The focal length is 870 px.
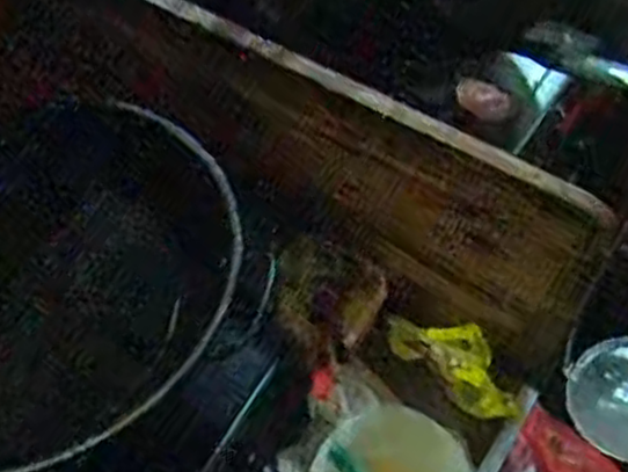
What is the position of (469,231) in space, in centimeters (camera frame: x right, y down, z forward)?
(12.2, -0.3, 67.4)

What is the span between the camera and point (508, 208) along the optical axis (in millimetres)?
633

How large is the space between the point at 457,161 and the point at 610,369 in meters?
0.233

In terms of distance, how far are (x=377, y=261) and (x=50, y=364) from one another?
0.946 ft

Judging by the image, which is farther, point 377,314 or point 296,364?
point 377,314

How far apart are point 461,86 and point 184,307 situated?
11.92 inches

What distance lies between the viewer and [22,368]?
2.307 feet

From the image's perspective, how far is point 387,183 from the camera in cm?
68.3

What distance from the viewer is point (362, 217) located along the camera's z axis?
0.733m

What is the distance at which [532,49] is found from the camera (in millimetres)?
765

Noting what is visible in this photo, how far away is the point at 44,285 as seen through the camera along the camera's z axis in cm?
71.4

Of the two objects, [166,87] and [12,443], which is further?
[166,87]

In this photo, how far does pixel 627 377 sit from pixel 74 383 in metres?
0.455

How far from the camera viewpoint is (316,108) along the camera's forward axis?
66.7cm

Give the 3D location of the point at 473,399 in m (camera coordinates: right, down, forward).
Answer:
(0.140, 0.143, 0.751)

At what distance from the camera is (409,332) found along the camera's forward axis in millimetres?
780

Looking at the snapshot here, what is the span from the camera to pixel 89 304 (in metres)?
0.720

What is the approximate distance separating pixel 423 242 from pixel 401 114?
0.131 m

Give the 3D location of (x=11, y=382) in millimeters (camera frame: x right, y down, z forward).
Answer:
(-242, 117, 697)

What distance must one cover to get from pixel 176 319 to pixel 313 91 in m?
0.225
